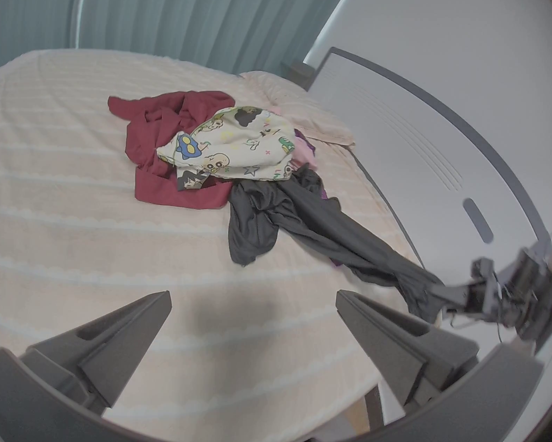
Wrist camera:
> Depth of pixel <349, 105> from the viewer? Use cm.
83.2 cm
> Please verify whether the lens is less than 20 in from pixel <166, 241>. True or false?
true
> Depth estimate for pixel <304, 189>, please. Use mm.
341 mm
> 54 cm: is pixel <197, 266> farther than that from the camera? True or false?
false
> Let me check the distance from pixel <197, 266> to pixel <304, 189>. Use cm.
23.0 cm
